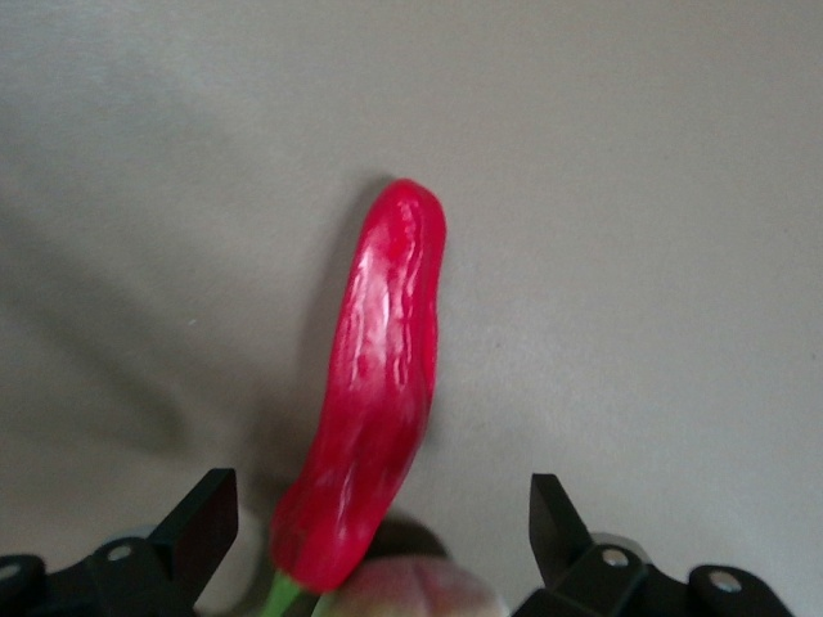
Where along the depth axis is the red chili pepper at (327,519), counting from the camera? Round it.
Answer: roughly 15 centimetres
